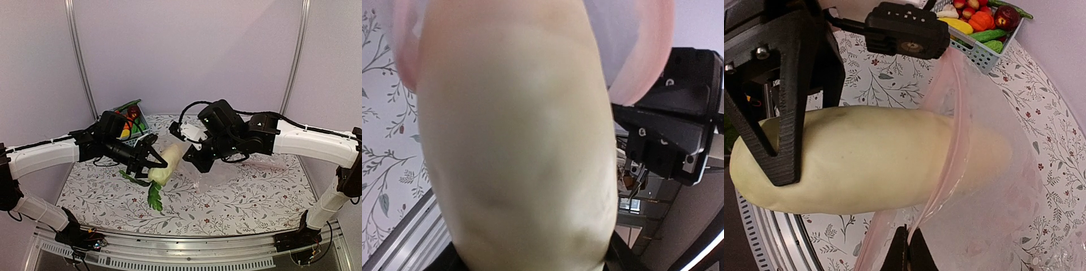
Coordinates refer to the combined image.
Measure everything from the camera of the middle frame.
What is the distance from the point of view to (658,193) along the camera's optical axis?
4.318 m

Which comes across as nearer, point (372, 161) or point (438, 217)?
point (372, 161)

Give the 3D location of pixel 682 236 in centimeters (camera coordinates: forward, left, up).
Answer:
(303.0, -252.3, -184.5)

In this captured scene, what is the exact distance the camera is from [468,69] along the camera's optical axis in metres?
0.059

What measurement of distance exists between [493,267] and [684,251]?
14.069ft

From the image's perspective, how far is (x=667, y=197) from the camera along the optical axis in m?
4.133

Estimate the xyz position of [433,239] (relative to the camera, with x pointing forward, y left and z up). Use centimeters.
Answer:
(28.6, 17.4, -16.8)

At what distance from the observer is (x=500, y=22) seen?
5.6cm

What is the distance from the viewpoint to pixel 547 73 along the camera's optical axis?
0.060 meters

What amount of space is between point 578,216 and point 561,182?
0.047 ft

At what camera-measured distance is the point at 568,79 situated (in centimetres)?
6.3

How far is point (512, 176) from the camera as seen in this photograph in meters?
0.063

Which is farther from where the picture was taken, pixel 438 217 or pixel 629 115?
pixel 438 217

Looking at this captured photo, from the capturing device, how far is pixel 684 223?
307.4 cm

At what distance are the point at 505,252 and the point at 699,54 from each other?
15.9 centimetres

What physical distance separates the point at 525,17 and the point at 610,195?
0.067 m

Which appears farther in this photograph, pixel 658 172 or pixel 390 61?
pixel 390 61

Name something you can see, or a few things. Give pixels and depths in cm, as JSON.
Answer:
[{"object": "vegetable", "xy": [519, 141], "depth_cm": 6.2}]
